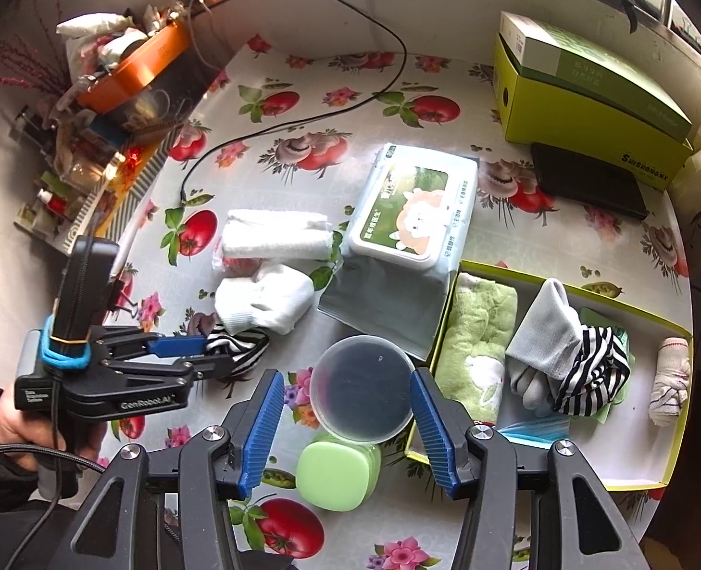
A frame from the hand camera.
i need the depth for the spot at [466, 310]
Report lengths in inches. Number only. 7.7
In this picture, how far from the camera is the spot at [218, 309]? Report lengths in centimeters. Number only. 24.2
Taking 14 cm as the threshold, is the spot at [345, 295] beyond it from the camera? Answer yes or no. Yes
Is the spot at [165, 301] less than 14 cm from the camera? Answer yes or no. No
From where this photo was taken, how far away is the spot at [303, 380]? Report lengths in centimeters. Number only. 24.6
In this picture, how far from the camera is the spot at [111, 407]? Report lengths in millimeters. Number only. 117
